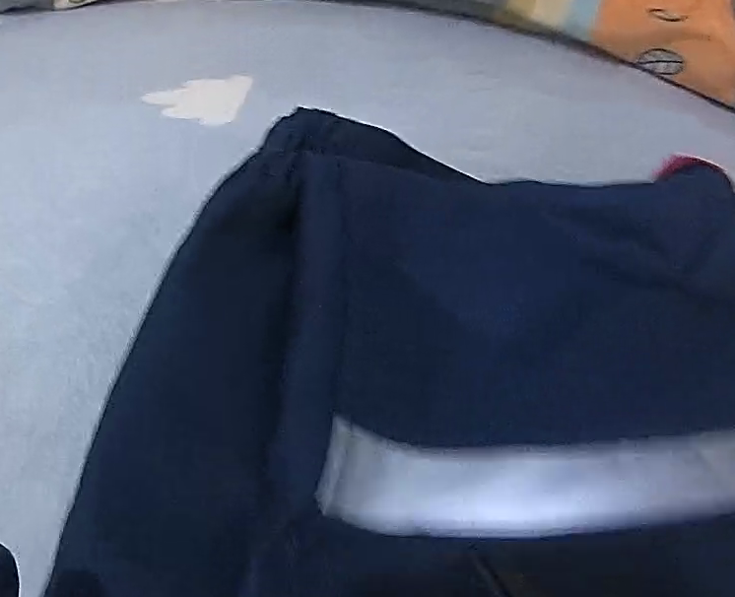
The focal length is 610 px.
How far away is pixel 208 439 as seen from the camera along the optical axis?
0.160 m

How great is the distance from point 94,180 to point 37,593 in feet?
0.776

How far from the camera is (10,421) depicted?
19.9cm

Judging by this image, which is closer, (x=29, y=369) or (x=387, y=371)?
(x=387, y=371)

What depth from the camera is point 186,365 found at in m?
0.173

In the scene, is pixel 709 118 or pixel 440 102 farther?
pixel 709 118

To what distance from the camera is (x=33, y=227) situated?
0.284m

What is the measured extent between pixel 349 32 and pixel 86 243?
346mm

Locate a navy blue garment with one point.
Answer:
(488,334)

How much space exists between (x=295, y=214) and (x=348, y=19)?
15.88 inches

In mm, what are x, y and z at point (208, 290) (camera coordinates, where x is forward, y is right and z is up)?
(194, -52, 3)

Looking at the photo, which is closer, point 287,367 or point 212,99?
point 287,367

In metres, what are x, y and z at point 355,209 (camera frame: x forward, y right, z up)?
(0.219, -0.004, 0.032)

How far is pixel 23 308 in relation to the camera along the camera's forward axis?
0.241m

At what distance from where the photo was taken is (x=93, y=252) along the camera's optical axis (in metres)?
0.271

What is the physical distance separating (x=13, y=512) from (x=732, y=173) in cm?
53.5

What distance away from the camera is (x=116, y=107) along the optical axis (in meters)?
0.386

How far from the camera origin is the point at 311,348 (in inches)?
7.13
